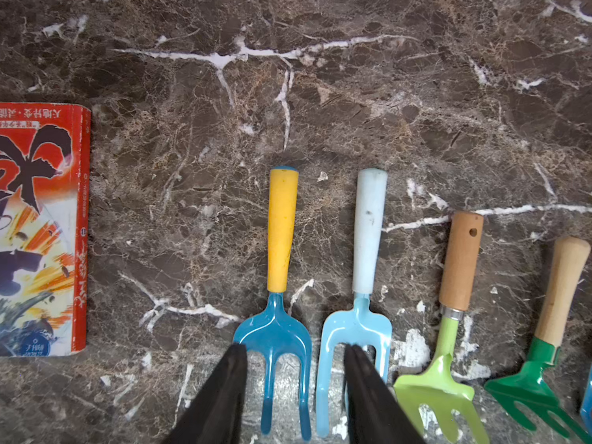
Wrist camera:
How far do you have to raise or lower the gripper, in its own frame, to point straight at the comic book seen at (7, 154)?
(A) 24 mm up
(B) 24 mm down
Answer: A
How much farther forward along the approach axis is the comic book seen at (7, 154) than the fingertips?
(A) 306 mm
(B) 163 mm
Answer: B
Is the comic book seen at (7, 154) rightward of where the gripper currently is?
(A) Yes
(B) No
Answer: B
